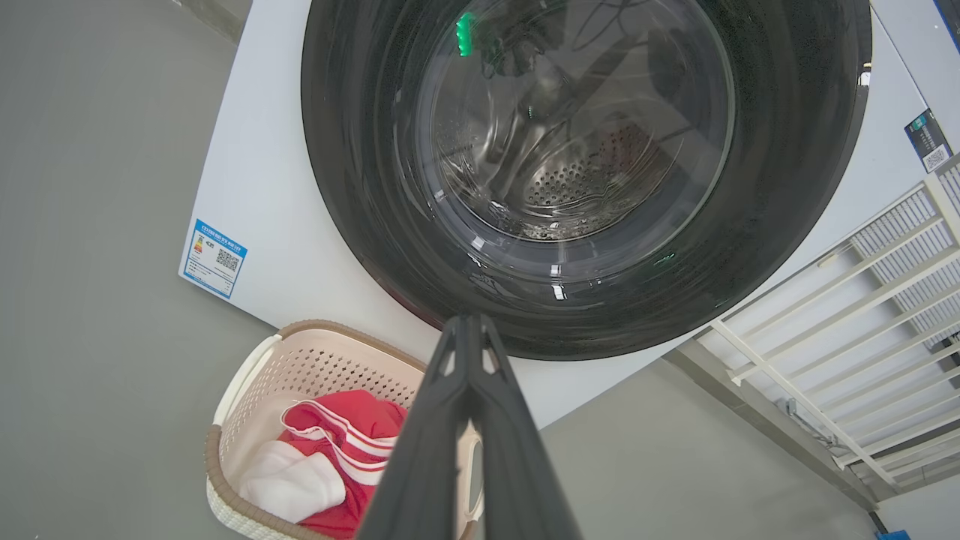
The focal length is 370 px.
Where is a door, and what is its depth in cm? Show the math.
Pixel: (359, 187)
Edge pixels: (320, 192), (835, 192)
Size in the image = 835 - 320 = 515 px
Actual size ≈ 46.0 cm
Depth = focal length × actual size / size in the image = 370 × 46.0 / 515 = 33.0 cm
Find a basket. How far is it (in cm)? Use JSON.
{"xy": [247, 375], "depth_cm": 33.9}
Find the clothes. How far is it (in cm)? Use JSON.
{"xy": [337, 419], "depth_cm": 39.0}
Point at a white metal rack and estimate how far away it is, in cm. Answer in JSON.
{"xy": [863, 300], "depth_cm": 114.5}
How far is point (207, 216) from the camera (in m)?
0.42
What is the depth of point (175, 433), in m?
0.38
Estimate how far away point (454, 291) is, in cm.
40.2
